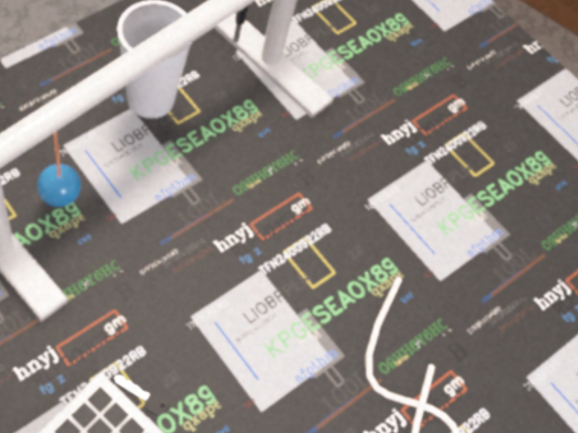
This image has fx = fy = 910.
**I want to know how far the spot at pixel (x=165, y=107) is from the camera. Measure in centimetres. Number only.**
86.8

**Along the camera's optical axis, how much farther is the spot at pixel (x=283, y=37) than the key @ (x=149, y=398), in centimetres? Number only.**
13.5

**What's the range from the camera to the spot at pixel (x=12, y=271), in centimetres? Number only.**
81.3

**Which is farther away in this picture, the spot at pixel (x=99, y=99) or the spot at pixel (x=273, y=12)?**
spot at pixel (x=273, y=12)

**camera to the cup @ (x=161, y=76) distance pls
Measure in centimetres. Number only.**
80.8

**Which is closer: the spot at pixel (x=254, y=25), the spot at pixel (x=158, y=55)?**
spot at pixel (x=158, y=55)

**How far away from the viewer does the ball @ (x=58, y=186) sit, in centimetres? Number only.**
80.3

